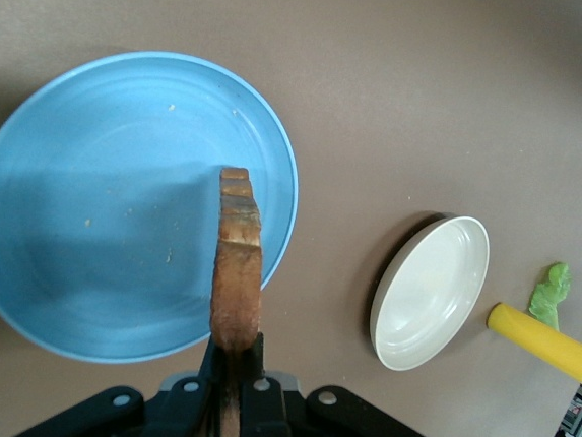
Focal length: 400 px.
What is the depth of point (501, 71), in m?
0.430
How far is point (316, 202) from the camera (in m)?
0.346
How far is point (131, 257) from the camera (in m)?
0.261
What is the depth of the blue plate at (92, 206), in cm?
23.0
